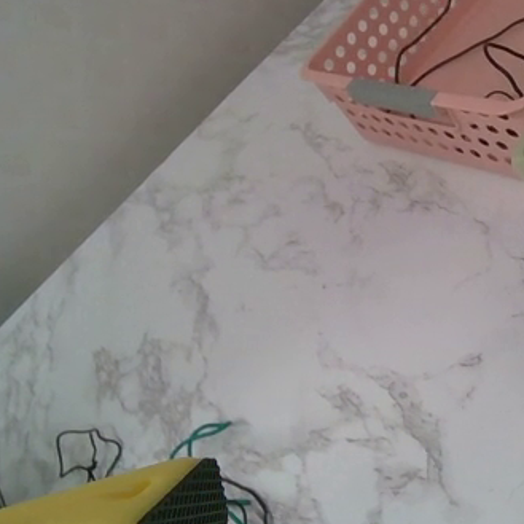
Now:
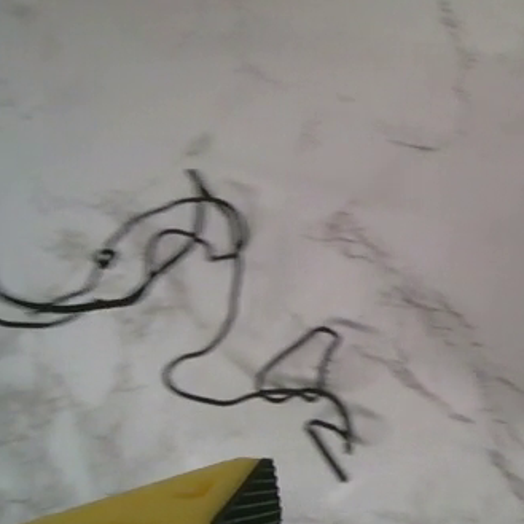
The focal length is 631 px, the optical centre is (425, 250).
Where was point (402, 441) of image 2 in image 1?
out of view
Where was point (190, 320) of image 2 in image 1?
[444, 496]
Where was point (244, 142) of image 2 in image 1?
[512, 372]
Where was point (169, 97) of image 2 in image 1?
[452, 316]
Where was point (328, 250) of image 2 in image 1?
out of view
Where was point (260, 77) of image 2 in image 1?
out of view
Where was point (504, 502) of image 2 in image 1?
out of view
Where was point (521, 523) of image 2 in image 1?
out of view
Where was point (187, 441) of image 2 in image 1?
out of view
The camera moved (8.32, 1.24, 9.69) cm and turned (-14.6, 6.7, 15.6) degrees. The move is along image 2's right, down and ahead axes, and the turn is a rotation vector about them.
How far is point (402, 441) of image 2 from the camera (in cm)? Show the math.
Match in image 1: out of view, so can't triangulate
Estimated depth ≈ 18.9 cm
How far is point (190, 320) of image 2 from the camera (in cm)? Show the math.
Match in image 1: (444, 496)
Lens distortion: small
With the camera's turn undone = (444, 496) rotated by (14.6, -6.7, -15.6) degrees = (412, 322)
Parallax in x = 412 - 190 = 222 px
Pixels from centre = 412 - 425 = -13 px
Depth = (focal length · move right - pixels from centre · move ahead) / parallax = (631 · 8.32 - (-13) · 9.69) / 222 = (5249.92 - (-125.97)) / 222 = 5375.89 / 222 = 24.2 cm
